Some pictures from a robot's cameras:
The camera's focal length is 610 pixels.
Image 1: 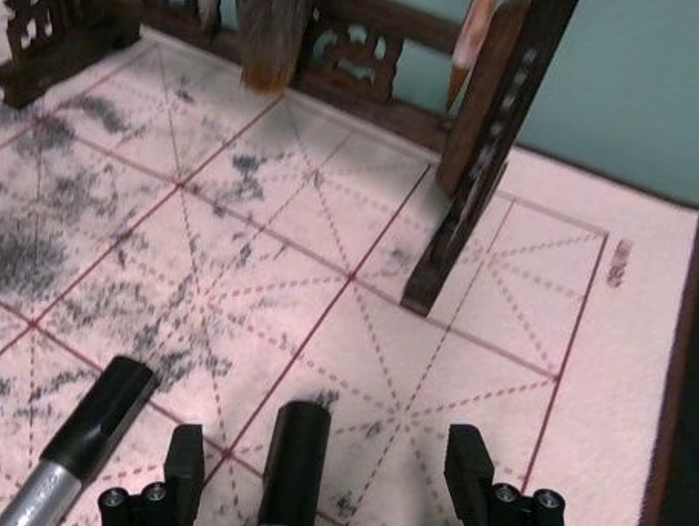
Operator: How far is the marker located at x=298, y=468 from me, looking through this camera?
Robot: Around 8.2 inches.
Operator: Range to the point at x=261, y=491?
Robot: Around 8.6 inches.
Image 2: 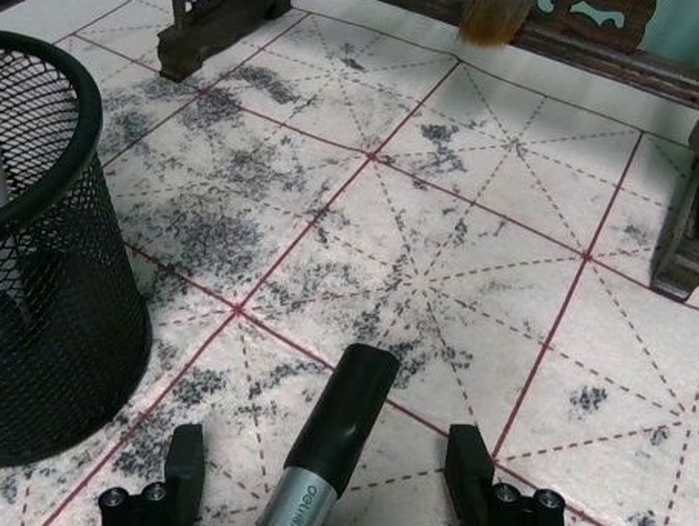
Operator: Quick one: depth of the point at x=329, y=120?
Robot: Around 11.8 inches.
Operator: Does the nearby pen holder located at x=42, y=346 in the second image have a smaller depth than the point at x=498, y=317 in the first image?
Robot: Yes.
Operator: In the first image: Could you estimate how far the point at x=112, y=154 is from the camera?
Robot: Around 12.5 inches.
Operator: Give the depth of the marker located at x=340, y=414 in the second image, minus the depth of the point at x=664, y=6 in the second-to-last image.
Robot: -4.9 inches.
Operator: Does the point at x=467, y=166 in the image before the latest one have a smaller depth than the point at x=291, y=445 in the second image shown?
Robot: No.
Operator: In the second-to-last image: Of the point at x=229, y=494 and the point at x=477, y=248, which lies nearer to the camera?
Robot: The point at x=229, y=494.
